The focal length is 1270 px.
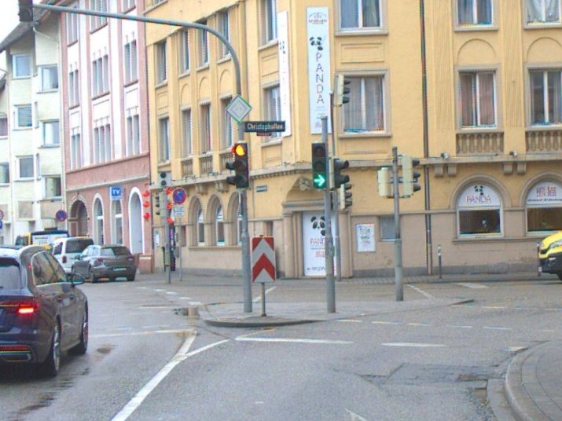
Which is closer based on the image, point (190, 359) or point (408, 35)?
point (190, 359)

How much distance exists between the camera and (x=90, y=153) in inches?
2639

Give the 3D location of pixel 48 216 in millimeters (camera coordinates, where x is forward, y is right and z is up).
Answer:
(73044, -13266, -336)

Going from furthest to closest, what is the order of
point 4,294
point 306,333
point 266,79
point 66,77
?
point 66,77 → point 266,79 → point 306,333 → point 4,294

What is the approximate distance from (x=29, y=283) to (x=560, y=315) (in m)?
11.6

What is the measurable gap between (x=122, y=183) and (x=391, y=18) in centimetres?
2309

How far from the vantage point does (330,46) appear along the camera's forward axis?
1688 inches

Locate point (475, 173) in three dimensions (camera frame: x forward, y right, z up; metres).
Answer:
(42.78, 6.58, 1.18)

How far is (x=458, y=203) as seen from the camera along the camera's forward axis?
141ft

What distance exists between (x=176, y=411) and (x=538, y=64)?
111ft

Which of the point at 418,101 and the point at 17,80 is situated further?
the point at 17,80

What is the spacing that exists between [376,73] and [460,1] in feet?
12.2

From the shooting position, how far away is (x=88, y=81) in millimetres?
67270

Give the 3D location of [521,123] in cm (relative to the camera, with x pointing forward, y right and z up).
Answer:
(4253, 812, 279)

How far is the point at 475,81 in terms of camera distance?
141 feet

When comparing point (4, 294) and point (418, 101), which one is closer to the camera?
point (4, 294)

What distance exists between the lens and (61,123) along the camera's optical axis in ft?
247

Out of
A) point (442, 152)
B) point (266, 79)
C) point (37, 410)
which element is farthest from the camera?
point (266, 79)

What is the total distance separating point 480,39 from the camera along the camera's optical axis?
140ft

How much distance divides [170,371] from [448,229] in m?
29.6

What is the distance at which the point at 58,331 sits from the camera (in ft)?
46.7

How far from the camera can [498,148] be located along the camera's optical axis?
42659mm

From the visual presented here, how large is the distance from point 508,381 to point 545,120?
32.5 metres
